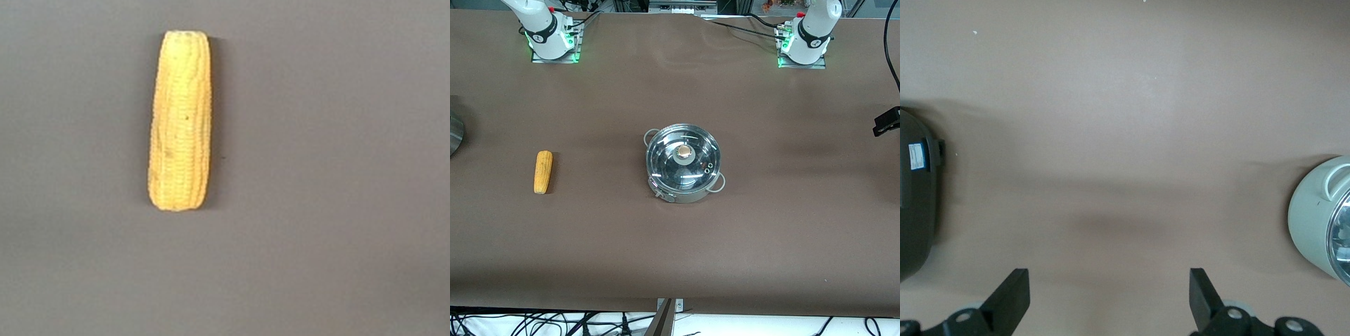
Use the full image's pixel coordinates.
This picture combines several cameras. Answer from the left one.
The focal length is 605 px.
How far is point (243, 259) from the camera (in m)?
0.57
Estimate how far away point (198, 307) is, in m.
0.58
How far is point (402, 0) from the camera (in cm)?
52.1
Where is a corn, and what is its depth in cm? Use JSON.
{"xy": [182, 143], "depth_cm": 50.1}
